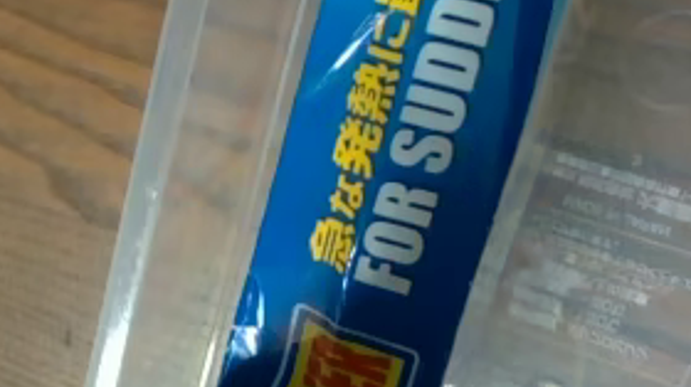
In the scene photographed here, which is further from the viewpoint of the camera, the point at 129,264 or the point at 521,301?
the point at 129,264

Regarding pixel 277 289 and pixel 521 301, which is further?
pixel 521 301

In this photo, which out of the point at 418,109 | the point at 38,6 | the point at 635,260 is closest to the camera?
the point at 418,109

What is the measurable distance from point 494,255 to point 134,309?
9.8 cm

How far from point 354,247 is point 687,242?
114 mm

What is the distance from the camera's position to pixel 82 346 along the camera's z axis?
224 millimetres

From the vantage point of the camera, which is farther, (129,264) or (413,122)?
(129,264)

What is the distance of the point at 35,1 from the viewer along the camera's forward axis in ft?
0.69

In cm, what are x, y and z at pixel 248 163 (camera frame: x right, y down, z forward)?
(-2.5, -0.8, 20.1)

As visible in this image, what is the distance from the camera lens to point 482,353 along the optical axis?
195 millimetres

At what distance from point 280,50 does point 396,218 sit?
0.11 metres

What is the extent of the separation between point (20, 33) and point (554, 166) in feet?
0.47

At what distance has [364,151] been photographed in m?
0.09

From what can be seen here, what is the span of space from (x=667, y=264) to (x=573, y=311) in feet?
0.07

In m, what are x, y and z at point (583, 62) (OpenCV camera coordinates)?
(0.050, -0.028, 0.178)

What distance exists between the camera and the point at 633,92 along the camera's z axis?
177 mm

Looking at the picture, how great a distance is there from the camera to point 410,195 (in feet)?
0.29

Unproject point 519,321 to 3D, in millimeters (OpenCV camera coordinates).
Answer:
(39, 29, 191)

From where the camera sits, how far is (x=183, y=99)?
20.3 centimetres

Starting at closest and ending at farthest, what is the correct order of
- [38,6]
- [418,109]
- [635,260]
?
1. [418,109]
2. [635,260]
3. [38,6]

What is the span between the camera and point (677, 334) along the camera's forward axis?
184 millimetres

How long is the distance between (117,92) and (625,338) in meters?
0.14

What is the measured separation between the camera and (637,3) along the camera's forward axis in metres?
0.17
